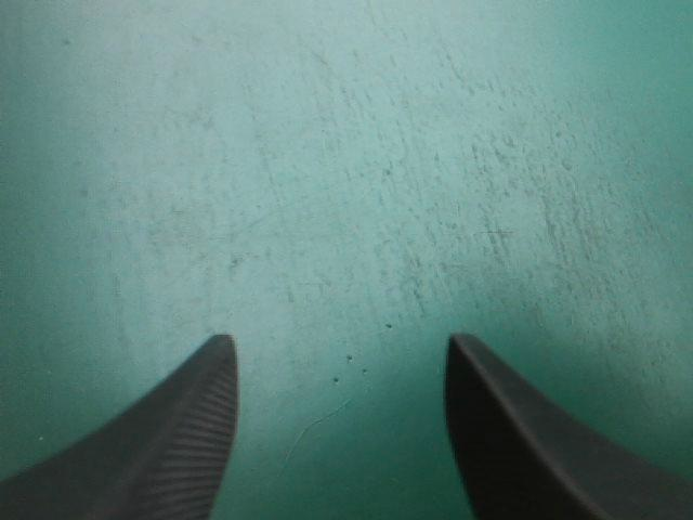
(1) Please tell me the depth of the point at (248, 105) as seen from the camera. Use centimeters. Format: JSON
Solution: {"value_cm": 32.7}
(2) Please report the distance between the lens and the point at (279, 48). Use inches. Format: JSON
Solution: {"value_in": 13.8}
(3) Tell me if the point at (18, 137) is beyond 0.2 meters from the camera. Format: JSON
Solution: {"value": true}
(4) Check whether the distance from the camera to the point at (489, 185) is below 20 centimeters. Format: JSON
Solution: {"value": false}
